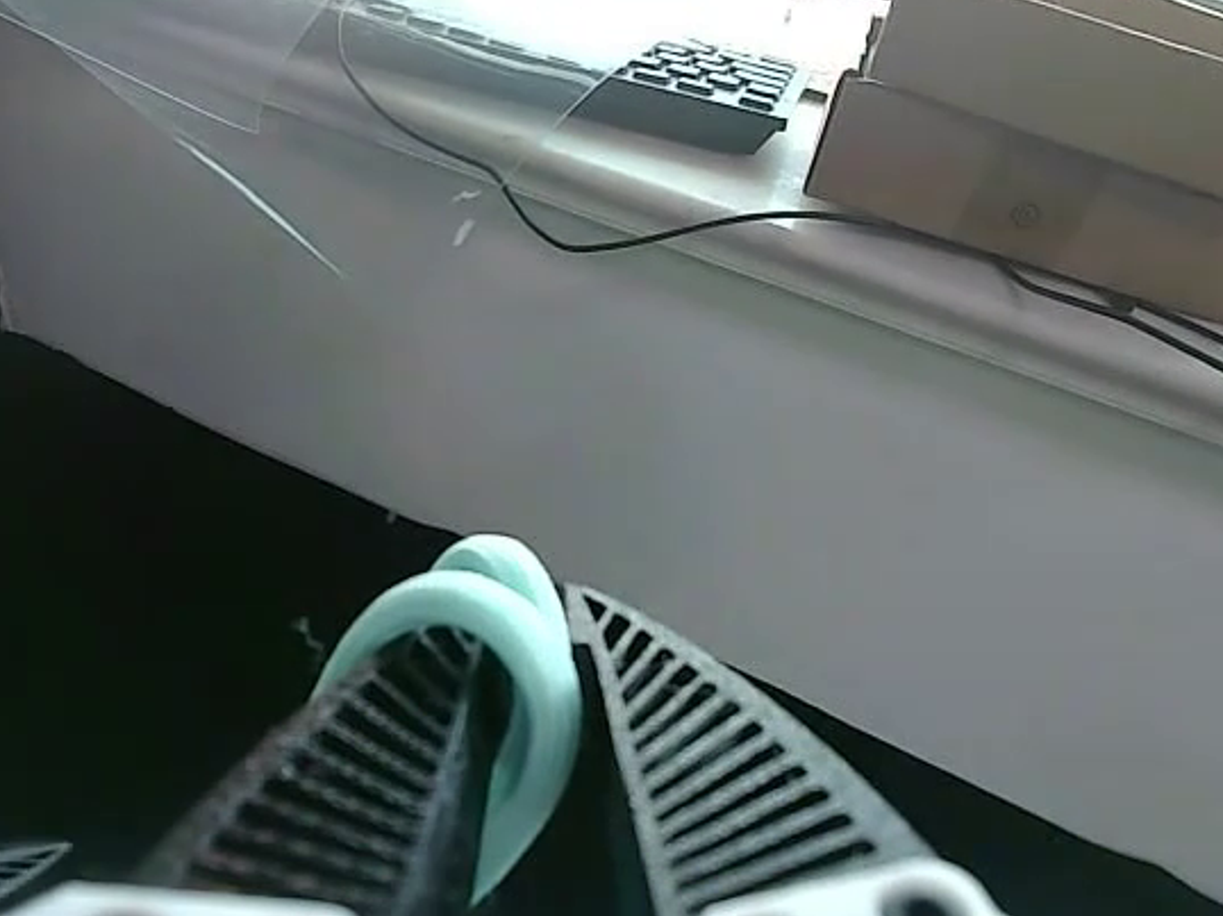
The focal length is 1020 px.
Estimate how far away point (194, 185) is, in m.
0.597
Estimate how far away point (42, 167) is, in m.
0.665
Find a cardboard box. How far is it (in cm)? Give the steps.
Pixel: (944, 171)
Endpoints: (1048, 269), (1078, 152)
Size in pixels = sqrt((1078 - 1048)^2 + (269 - 152)^2) = 121 px
Physical size ≈ 4.6 cm
Depth = focal length * physical size / size in pixels = 1020 * 4.6 / 121 = 38.8 cm
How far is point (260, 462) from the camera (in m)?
0.717
